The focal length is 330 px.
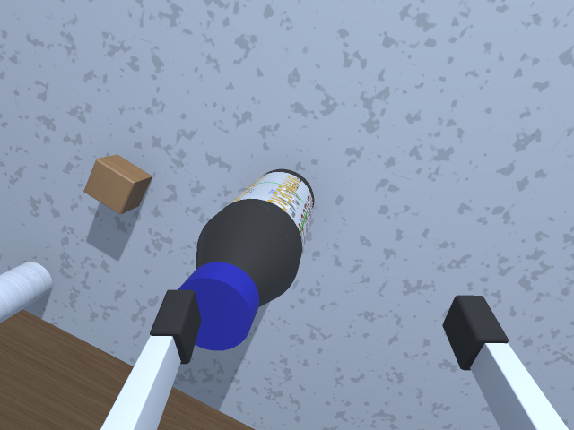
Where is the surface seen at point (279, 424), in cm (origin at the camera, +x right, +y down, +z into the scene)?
(-0.8, 21.9, 34.9)

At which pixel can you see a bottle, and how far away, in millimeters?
[249, 255], 138 millimeters

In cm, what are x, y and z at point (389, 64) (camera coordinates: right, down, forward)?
(7.3, -10.8, 23.8)

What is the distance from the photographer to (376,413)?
1.075 ft

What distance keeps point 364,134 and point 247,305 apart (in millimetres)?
181

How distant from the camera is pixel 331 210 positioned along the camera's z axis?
10.82 inches

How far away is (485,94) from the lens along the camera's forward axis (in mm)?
235

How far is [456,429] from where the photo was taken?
320mm

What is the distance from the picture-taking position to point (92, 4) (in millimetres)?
254

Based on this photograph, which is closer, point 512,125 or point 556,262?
point 512,125

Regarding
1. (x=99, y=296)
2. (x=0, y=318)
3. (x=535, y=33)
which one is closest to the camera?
(x=535, y=33)

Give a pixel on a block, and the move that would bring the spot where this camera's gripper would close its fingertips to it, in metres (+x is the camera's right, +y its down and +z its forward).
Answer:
(117, 184), offset (-0.145, -0.054, 0.157)

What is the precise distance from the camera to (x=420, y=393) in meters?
0.314

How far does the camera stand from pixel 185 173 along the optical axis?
283 millimetres

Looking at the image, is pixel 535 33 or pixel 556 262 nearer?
pixel 535 33

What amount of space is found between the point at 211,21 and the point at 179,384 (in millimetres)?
344

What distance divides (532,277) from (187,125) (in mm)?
303

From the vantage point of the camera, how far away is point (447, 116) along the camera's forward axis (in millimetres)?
242

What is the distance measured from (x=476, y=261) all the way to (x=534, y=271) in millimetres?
44
